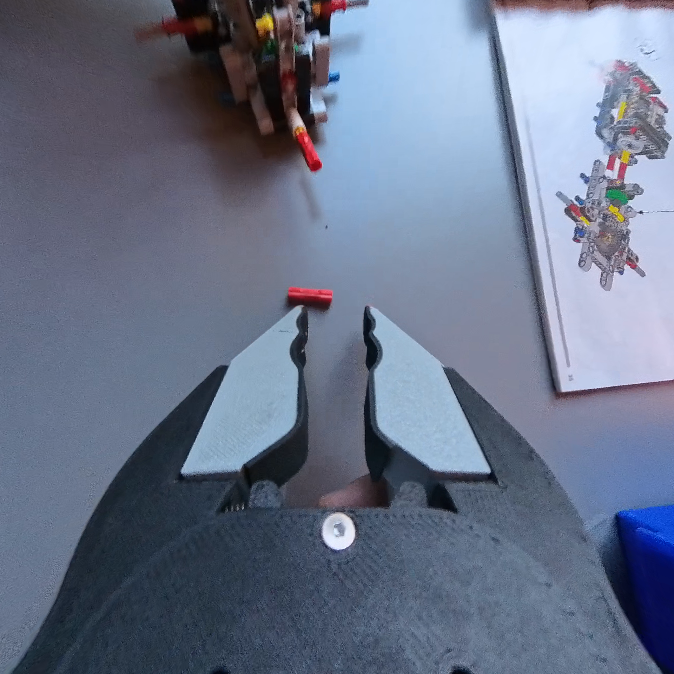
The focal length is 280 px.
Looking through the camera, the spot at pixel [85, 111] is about 162 millimetres away.
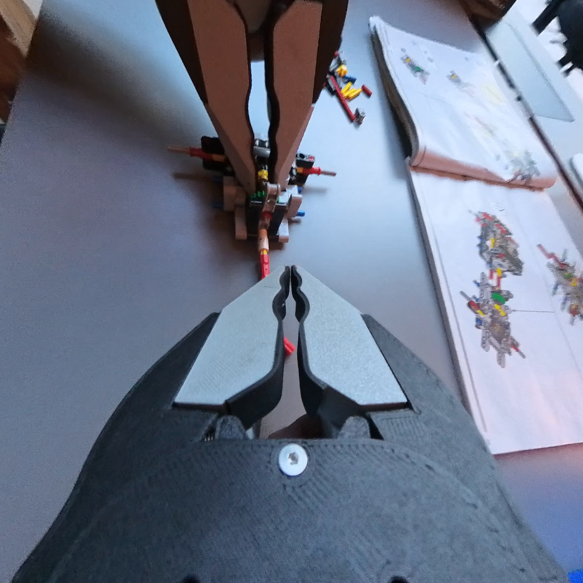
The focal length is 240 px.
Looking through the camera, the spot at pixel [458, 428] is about 59 millimetres away.
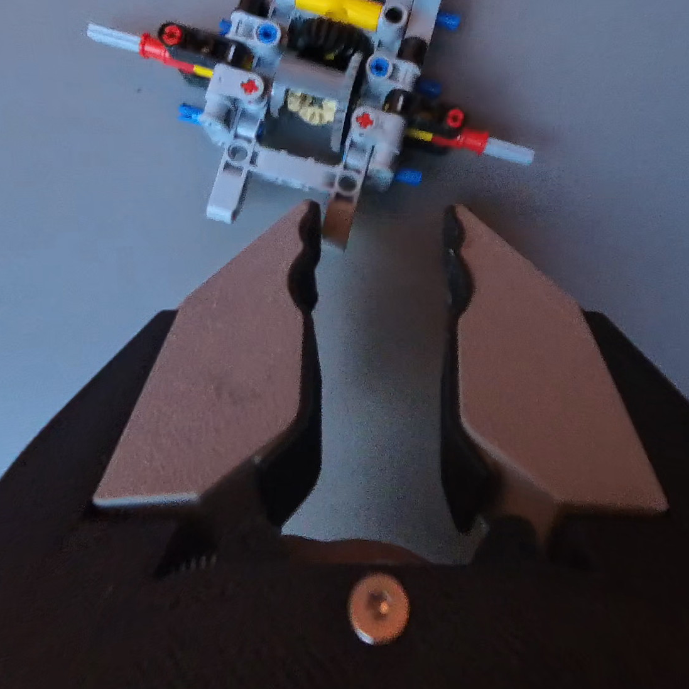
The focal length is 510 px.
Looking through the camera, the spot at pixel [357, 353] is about 161 millimetres away.
